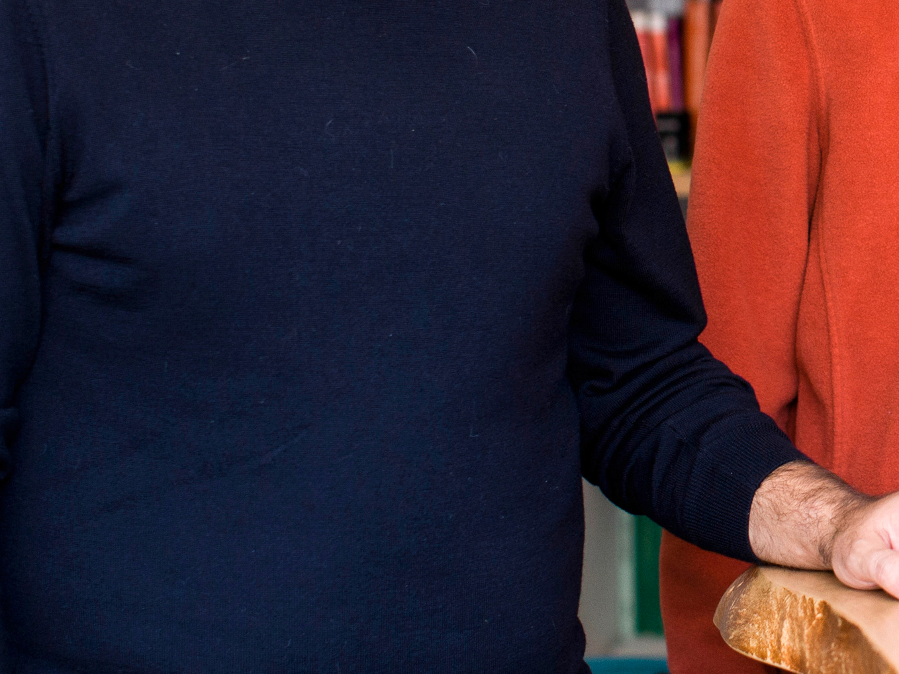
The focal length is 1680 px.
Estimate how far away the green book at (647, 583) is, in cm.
331.1
